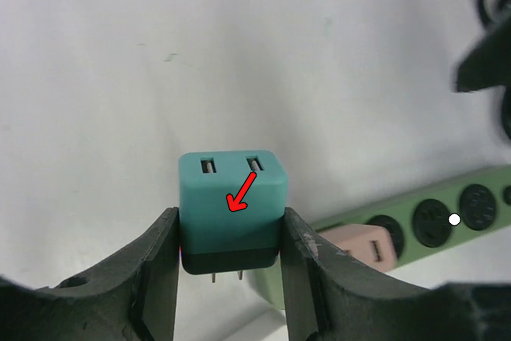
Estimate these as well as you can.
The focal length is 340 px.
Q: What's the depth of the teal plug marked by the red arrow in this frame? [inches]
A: The depth is 5 inches.
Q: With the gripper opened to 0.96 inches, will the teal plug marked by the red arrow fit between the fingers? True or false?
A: False.
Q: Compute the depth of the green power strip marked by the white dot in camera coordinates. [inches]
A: 10 inches or so.
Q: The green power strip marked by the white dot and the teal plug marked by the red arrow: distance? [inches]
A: About 9 inches, straight-line.
